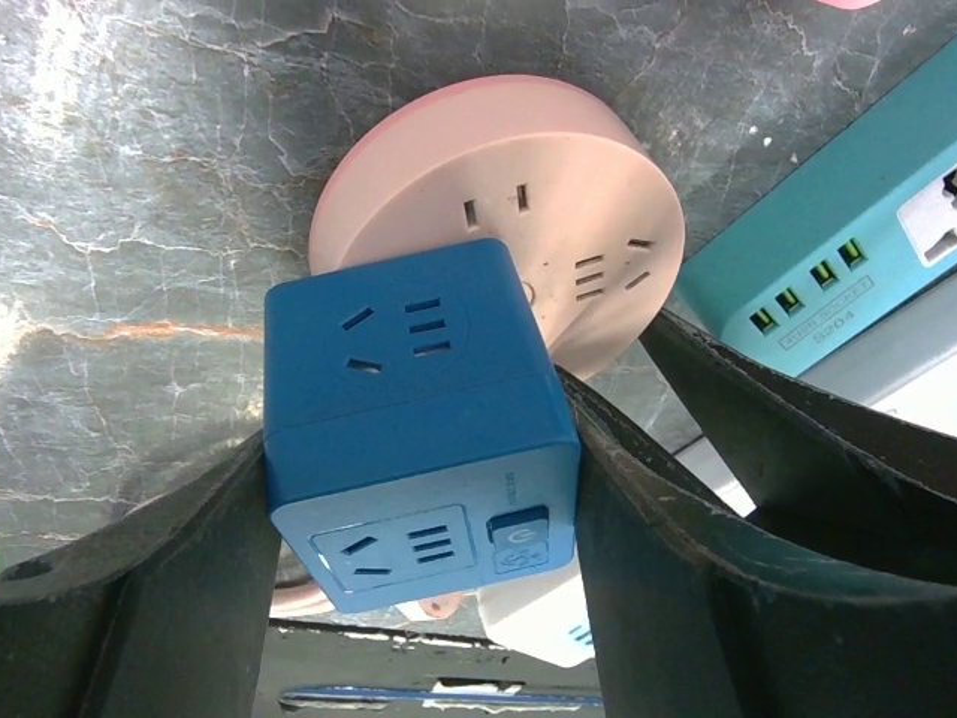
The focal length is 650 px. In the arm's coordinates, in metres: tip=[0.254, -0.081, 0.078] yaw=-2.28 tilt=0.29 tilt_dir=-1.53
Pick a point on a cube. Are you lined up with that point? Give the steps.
Cube: pixel (413, 419)
Going straight down, the gripper lands at: (428, 441)
Error right in the image ≈ -0.005 m
Error up in the image ≈ 0.023 m
Image right, in the arm's axes = (cos(yaw), sin(yaw)) = (cos(-2.28), sin(-2.28)) = (-0.651, -0.759)
Image up, in the arm's axes = (-sin(yaw), cos(yaw)) = (0.759, -0.651)
Move = error right × image right + error up × image up = -0.005 × (-0.651, -0.759) + 0.023 × (0.759, -0.651) = (0.021, -0.011) m
New position = tip + move = (0.254, -0.081) + (0.021, -0.011) = (0.275, -0.092) m
Distance to move = √(0.021² + (-0.011)²) = 0.024 m
Lined up (within 0.02 m)? 0.024 ≥ 0.02, so no
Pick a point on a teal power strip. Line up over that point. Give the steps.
Teal power strip: pixel (899, 225)
Going straight down, the gripper lands at: (428, 441)
Error right in the image ≈ 0.151 m
Error up in the image ≈ 0.019 m
Image right, in the arm's axes = (cos(yaw), sin(yaw)) = (cos(-2.28), sin(-2.28)) = (-0.651, -0.759)
Image up, in the arm's axes = (-sin(yaw), cos(yaw)) = (0.759, -0.651)
Move = error right × image right + error up × image up = 0.151 × (-0.651, -0.759) + 0.019 × (0.759, -0.651) = (-0.084, -0.127) m
New position = tip + move = (0.254, -0.081) + (-0.084, -0.127) = (0.170, -0.208) m
Distance to move = √((-0.084)² + (-0.127)²) = 0.152 m
Lined up to begin with (within 0.02 m)? 0.152 ≥ 0.02, so no
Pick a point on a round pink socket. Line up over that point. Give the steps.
Round pink socket: pixel (539, 195)
Going straight down, the gripper lands at: (428, 441)
Error right in the image ≈ 0.034 m
Error up in the image ≈ 0.044 m
Image right, in the arm's axes = (cos(yaw), sin(yaw)) = (cos(-2.28), sin(-2.28)) = (-0.651, -0.759)
Image up, in the arm's axes = (-sin(yaw), cos(yaw)) = (0.759, -0.651)
Move = error right × image right + error up × image up = 0.034 × (-0.651, -0.759) + 0.044 × (0.759, -0.651) = (0.011, -0.054) m
New position = tip + move = (0.254, -0.081) + (0.011, -0.054) = (0.265, -0.135) m
Distance to move = √(0.011² + (-0.054)²) = 0.055 m
Lined up to begin with (within 0.02 m)? 0.055 ≥ 0.02, so no
